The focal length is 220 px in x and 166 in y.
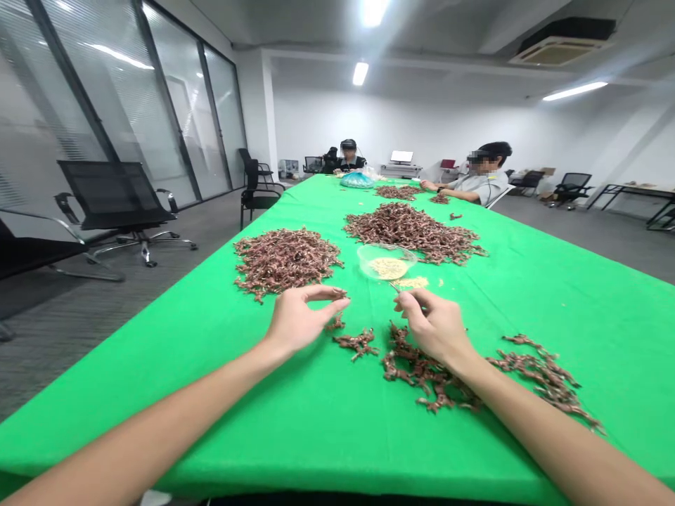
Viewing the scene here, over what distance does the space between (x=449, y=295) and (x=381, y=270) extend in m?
0.16

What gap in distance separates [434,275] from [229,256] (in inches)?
20.24

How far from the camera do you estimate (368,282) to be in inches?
19.97

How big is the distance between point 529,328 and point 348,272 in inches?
14.53

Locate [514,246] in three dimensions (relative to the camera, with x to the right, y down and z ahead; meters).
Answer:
(0.613, -0.031, 0.767)

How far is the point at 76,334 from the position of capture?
1.09 metres

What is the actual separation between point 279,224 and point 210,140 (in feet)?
21.34

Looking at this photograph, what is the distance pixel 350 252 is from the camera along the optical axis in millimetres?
633

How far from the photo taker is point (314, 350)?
0.32m

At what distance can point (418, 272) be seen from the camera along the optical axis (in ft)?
1.85

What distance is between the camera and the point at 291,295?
0.945 ft

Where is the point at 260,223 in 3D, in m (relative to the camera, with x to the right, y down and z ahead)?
(-0.289, -0.148, 0.833)

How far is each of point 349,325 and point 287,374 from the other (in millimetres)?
129

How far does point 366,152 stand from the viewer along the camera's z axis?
20.088 feet

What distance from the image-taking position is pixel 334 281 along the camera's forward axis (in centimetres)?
50.4

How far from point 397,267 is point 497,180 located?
1.73 m

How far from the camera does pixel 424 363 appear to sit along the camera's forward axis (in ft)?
1.02

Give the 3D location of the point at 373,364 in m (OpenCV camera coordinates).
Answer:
(0.050, 0.205, 0.309)
